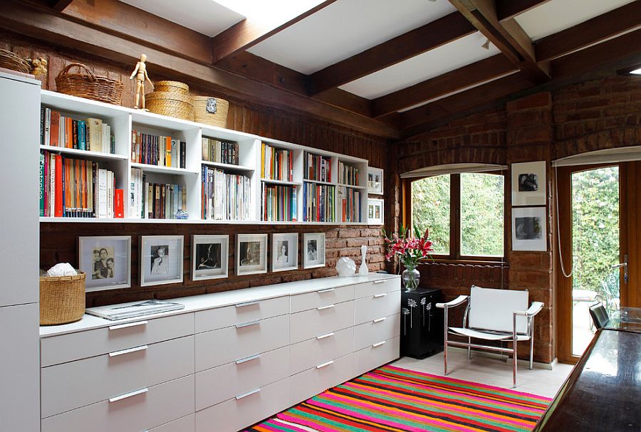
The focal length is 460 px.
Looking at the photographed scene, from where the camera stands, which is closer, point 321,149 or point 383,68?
point 383,68

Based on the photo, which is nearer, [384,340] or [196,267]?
[196,267]

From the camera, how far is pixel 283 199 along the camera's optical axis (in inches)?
146

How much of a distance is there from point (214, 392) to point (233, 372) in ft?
0.59

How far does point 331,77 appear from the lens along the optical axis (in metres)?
3.87

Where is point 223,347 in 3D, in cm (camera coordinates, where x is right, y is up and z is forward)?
(-60, -82, 291)

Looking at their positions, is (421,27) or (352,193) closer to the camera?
(421,27)

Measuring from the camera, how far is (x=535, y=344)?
14.9 ft

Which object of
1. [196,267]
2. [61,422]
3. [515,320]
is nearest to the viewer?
[61,422]

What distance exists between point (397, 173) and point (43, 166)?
154 inches

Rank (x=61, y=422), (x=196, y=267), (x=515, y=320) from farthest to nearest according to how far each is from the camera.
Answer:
(x=515, y=320) > (x=196, y=267) > (x=61, y=422)

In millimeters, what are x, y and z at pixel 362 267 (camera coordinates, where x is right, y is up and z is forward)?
(418, -514, 4660)

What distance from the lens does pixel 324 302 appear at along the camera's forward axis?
12.2ft

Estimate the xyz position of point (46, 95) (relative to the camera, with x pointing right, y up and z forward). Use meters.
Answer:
(-1.34, 0.59, 2.27)

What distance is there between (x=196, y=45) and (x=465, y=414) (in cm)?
319

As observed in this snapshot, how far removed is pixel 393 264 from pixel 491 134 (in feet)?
5.78

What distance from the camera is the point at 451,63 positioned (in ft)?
13.5

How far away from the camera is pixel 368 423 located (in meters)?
3.21

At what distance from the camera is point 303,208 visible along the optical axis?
3.88 metres

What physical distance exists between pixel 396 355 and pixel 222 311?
235 cm

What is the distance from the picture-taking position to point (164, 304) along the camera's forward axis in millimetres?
2791

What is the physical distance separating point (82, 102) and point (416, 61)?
2671 mm

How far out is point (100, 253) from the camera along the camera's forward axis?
2715 mm
